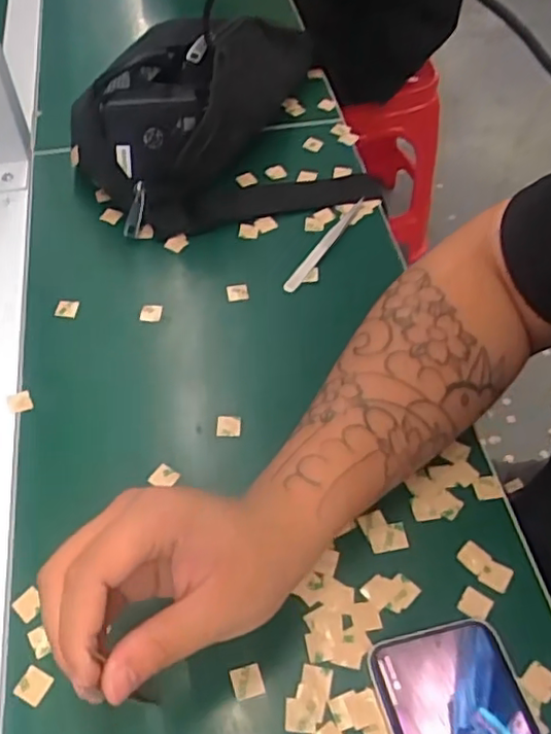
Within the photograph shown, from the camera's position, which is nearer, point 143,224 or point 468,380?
point 468,380

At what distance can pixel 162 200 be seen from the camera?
0.54 m

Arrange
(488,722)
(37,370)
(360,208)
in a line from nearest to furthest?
1. (488,722)
2. (37,370)
3. (360,208)

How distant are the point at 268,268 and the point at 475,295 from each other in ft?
0.59

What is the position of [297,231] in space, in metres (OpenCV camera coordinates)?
(0.018, -0.115, 0.554)

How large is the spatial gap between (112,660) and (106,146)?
16.27 inches

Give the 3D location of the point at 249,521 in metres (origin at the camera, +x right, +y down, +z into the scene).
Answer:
(-0.012, 0.072, 0.297)

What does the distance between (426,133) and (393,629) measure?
1254 millimetres

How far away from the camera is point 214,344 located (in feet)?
1.57

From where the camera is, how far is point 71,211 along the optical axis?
0.55 meters

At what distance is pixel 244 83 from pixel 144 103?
4.40 inches

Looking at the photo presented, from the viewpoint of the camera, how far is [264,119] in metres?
0.62

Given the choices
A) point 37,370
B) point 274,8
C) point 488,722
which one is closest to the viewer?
point 488,722

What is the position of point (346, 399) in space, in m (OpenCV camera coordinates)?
(0.040, 0.019, 0.364)

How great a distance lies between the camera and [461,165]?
6.055 feet

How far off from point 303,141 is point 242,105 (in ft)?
0.25

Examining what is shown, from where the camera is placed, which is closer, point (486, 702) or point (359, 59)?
point (486, 702)

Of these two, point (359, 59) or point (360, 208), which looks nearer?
point (360, 208)

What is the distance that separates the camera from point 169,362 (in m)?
0.47

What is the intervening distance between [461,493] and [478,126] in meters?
1.79

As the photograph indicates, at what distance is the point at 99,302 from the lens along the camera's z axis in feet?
1.62

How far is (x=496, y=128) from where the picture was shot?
186.8 cm

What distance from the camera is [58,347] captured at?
0.46 metres
